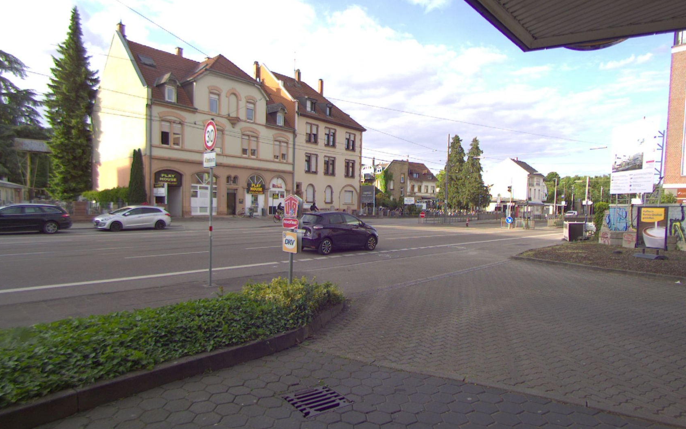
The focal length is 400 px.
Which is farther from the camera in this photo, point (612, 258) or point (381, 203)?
point (381, 203)

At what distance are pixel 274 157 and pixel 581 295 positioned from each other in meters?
38.2

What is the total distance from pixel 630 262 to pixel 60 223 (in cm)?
2536

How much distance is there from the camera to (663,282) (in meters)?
8.45

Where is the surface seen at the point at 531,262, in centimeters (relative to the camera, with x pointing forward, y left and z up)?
(1233, -582, -143)

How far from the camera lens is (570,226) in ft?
76.2

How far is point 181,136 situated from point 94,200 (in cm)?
1009

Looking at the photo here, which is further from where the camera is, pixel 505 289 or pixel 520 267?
pixel 520 267

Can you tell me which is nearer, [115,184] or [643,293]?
[643,293]

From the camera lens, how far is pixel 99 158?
38847 mm

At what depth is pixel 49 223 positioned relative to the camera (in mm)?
21278

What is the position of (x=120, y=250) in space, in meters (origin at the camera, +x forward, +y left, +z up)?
(13.07, 7.27, -1.14)

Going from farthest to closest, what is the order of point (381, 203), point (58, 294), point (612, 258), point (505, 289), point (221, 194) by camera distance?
1. point (381, 203)
2. point (221, 194)
3. point (612, 258)
4. point (505, 289)
5. point (58, 294)

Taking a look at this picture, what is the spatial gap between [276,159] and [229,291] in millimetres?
36418

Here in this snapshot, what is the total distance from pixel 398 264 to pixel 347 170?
40.8 metres

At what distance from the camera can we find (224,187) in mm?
38273

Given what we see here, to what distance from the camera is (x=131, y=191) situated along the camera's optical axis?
31.6 m

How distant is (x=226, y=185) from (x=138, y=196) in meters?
8.70

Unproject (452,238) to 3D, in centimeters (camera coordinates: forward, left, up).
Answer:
(2161, -594, -127)

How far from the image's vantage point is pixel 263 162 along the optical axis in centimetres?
4182

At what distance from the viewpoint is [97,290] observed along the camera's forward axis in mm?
7378

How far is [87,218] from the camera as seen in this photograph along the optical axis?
26835 millimetres

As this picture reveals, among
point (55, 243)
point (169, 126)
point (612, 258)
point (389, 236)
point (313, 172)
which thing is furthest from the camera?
point (313, 172)
